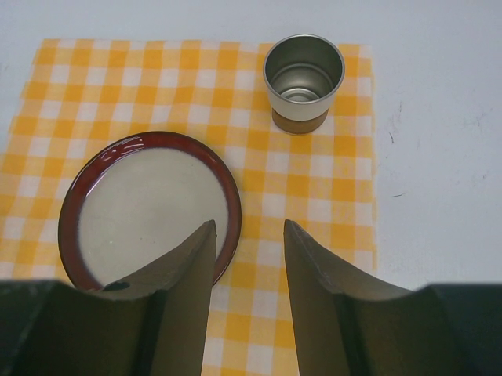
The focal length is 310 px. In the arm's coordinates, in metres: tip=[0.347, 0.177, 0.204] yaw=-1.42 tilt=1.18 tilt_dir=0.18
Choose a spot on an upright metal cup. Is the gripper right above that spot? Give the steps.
Upright metal cup: pixel (303, 78)
Spot straight below the gripper: (266, 258)
Gap right in the picture ~ 0.048 m
Gap up in the picture ~ 0.200 m
Picture right, in the arm's axes = (cos(yaw), sin(yaw)) = (cos(-1.42), sin(-1.42)) = (0.150, -0.989)
Picture up, in the arm's axes = (-sin(yaw), cos(yaw)) = (0.989, 0.150)
Move = gap right * picture right + gap up * picture up = 0.048 * (0.150, -0.989) + 0.200 * (0.989, 0.150) = (0.205, -0.017) m
New position = tip + move = (0.347, 0.177) + (0.205, -0.017) = (0.552, 0.160) m
Distance to move = sqrt(0.205**2 + (-0.017)**2) = 0.206 m
Lined up (within 0.02 m)? 0.206 >= 0.02, so no
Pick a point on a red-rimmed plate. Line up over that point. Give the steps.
Red-rimmed plate: pixel (149, 207)
Spot straight below the gripper: (266, 258)
Gap right in the picture ~ -0.131 m
Gap up in the picture ~ 0.057 m
Picture right, in the arm's axes = (cos(yaw), sin(yaw)) = (cos(-1.42), sin(-1.42)) = (0.150, -0.989)
Picture up, in the arm's axes = (-sin(yaw), cos(yaw)) = (0.989, 0.150)
Move = gap right * picture right + gap up * picture up = -0.131 * (0.150, -0.989) + 0.057 * (0.989, 0.150) = (0.037, 0.138) m
New position = tip + move = (0.347, 0.177) + (0.037, 0.138) = (0.384, 0.315) m
Distance to move = sqrt(0.037**2 + 0.138**2) = 0.143 m
Lined up before the move (within 0.02 m)? 0.143 >= 0.02, so no
